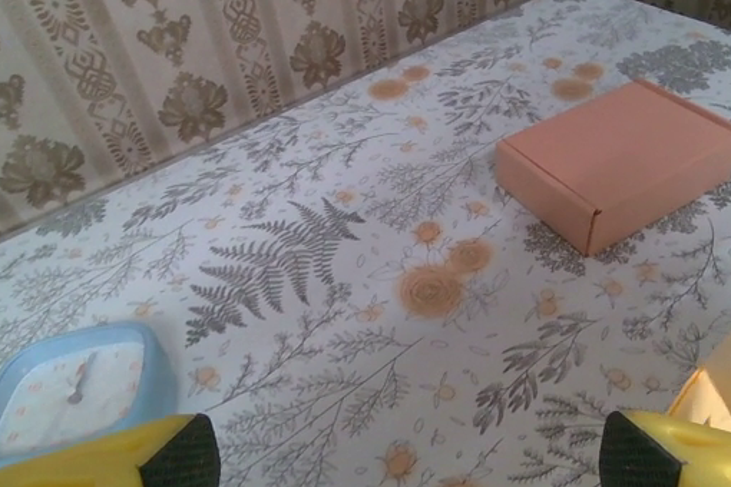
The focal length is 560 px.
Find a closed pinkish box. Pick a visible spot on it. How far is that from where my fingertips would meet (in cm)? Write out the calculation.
Where the fingertips would meet: pixel (409, 439), depth ≈ 9.4 cm
Closed pinkish box: pixel (617, 164), depth ≈ 39.5 cm
Ahead = object depth − fingertip depth = 39.5 − 9.4 = 30.1 cm
Right of the fingertips ≈ 15.3 cm
Down from the fingertips ≈ -8.5 cm
Total distance = √(ahead² + right² + down²) = √(30.1² + 15.3² + (-8.5)²) = 34.8 cm
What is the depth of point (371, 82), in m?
0.58
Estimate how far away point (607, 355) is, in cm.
33.4
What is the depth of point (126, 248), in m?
0.43
